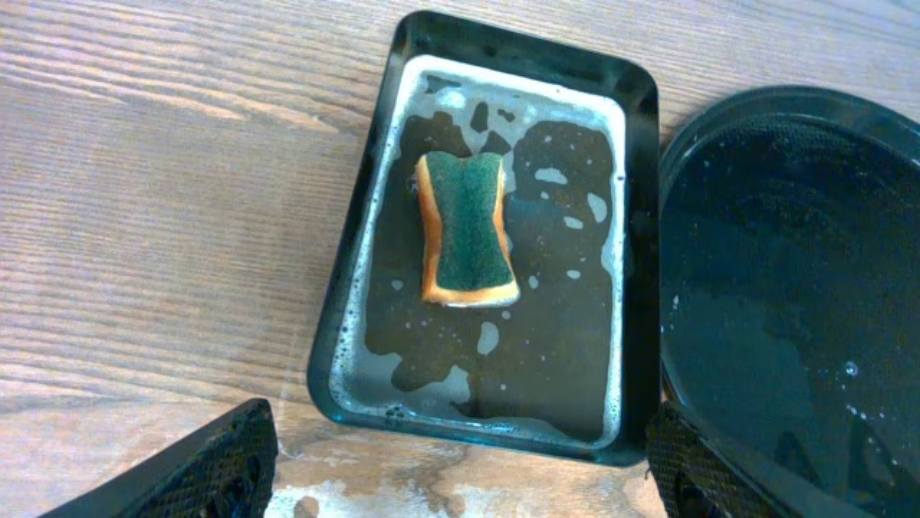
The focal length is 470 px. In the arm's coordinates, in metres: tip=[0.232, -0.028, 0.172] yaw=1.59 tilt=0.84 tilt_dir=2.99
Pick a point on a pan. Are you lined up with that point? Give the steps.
Pan: pixel (561, 346)
Where the gripper would land, going straight down: (405, 432)
Error right in the picture ≈ 0.093 m
Error up in the picture ≈ 0.050 m
Picture right, in the arm's axes = (cos(yaw), sin(yaw)) = (cos(1.59), sin(1.59)) = (-0.019, 1.000)
Picture up, in the arm's axes = (-sin(yaw), cos(yaw)) = (-1.000, -0.019)
Move = error right × picture right + error up × picture up = 0.093 × (-0.019, 1.000) + 0.050 × (-1.000, -0.019) = (-0.052, 0.092) m
Target = tip + move = (0.232, -0.028) + (-0.052, 0.092) = (0.180, 0.064) m
Length of the move = √((-0.052)² + 0.092²) = 0.106 m
Lined up (within 0.02 m)? 0.106 ≥ 0.02, so no
